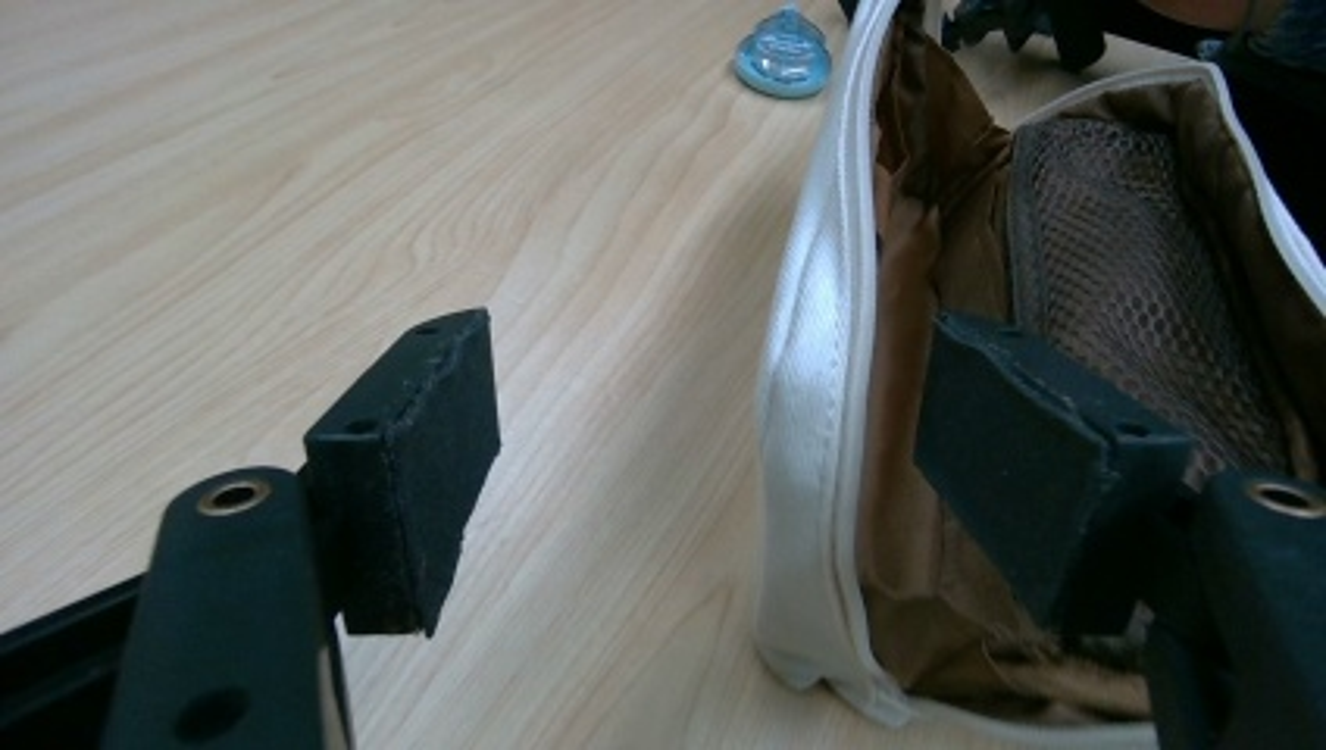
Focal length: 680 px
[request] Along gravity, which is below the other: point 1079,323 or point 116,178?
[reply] Point 116,178
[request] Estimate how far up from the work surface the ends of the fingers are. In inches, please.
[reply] 4 inches
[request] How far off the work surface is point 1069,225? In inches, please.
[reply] 3 inches
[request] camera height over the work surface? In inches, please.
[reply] 7 inches
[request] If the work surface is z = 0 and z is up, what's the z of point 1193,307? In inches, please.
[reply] 3 inches
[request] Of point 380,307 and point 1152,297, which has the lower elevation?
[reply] Point 380,307
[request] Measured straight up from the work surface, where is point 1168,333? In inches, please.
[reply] 3 inches
